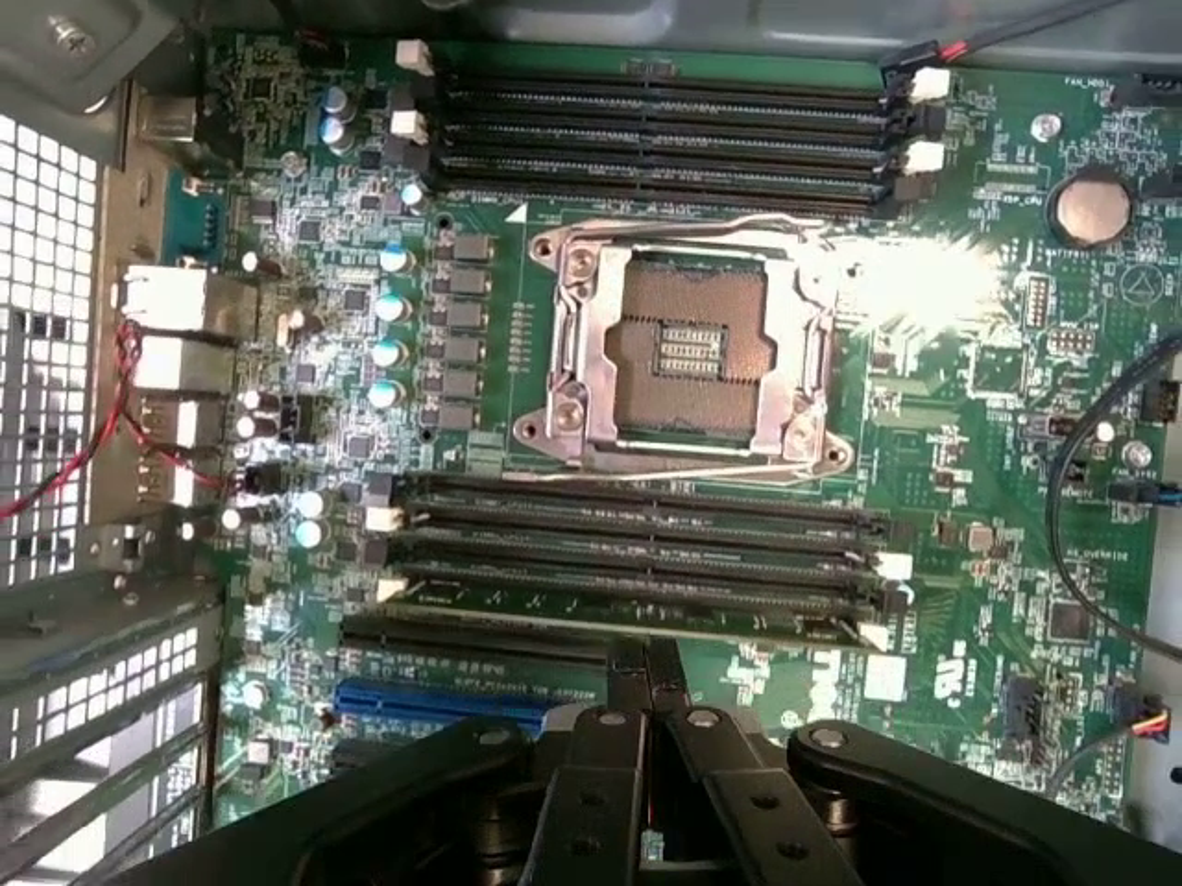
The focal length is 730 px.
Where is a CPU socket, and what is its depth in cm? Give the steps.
Pixel: (691, 351)
Edge pixels: (553, 356), (832, 345)
Size in the image = sqrt((832 - 553)**2 + (356 - 345)**2) = 279 px
True size ~ 8.2 cm
Depth = focal length * true size / size in the image = 730 * 8.2 / 279 = 21.5 cm
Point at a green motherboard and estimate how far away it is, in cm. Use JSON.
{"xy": [983, 331], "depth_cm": 21.4}
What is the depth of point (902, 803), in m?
0.090
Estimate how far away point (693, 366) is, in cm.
21.9
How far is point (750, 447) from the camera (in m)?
0.216
